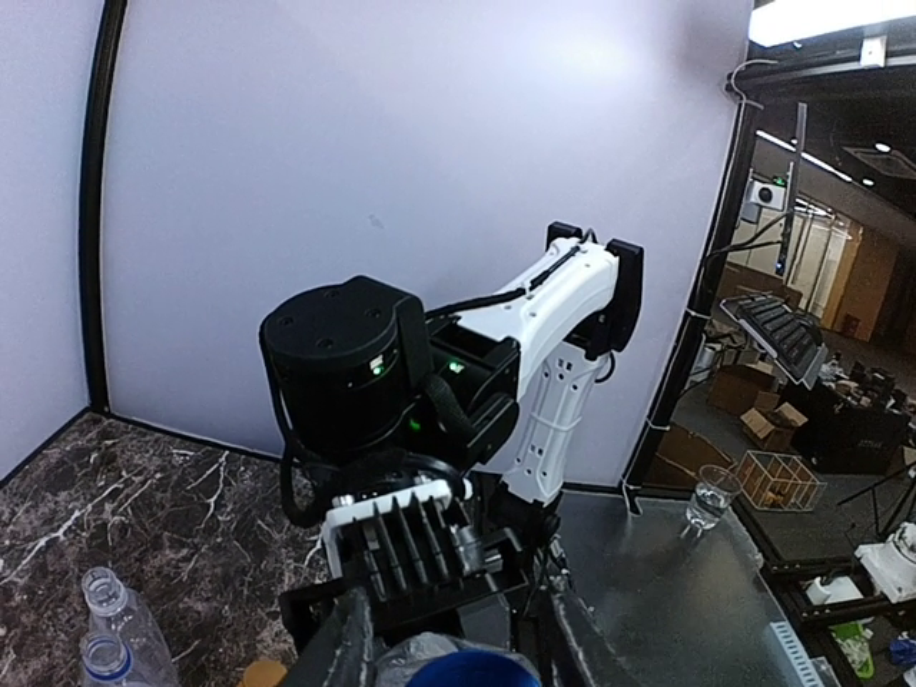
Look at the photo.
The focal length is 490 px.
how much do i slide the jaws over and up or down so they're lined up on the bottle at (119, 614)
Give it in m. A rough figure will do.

0.23 meters to the left / 0.19 meters down

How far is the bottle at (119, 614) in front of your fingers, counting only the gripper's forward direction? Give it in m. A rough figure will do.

~0.09 meters

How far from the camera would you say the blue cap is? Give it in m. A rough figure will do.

~0.08 meters

